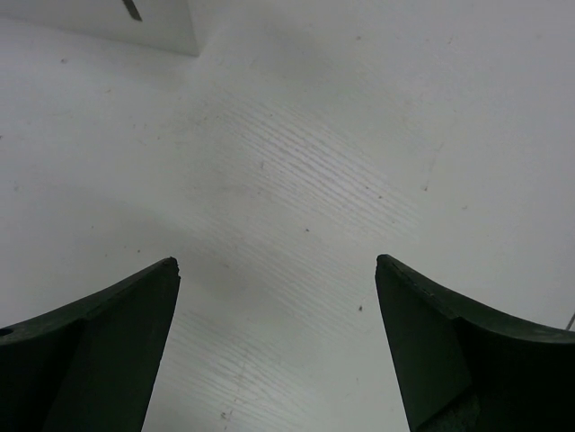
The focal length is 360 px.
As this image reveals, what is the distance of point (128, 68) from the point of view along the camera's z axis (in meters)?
0.237

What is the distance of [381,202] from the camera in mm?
270

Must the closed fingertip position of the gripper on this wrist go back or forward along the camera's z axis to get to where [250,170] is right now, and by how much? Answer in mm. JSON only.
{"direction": "forward", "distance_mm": 103}

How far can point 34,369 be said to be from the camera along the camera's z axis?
0.066 m

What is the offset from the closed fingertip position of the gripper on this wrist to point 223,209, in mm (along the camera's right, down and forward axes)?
(-41, -26, 101)

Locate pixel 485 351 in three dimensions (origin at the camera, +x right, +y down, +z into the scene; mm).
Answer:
(37, 25, 66)

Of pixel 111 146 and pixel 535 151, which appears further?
pixel 535 151

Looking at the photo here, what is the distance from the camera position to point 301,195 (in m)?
0.259

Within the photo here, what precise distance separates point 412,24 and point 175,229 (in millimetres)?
234

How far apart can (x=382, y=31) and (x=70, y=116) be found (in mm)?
229

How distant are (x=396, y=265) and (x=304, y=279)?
0.457ft

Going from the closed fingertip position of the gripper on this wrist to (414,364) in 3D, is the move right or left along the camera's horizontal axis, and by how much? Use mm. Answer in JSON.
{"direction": "right", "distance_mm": 42}

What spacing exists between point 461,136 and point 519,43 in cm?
9.2

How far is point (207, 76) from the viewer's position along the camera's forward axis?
245 millimetres

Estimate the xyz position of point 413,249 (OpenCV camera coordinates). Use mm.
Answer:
(97, 24, 276)

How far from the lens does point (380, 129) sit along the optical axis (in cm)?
26.7

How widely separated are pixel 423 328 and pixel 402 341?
2.0 cm

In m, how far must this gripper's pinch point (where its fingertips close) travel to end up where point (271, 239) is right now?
0.108

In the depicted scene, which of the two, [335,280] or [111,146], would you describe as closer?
[111,146]

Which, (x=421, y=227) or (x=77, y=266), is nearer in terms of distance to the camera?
(x=77, y=266)

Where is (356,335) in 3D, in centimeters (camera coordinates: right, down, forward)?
(5.1, 8.9, 27.1)

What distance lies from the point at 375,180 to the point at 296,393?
171 millimetres

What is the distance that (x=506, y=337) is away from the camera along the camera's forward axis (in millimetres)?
65

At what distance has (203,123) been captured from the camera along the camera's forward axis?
24.6cm

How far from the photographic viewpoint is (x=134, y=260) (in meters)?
0.242
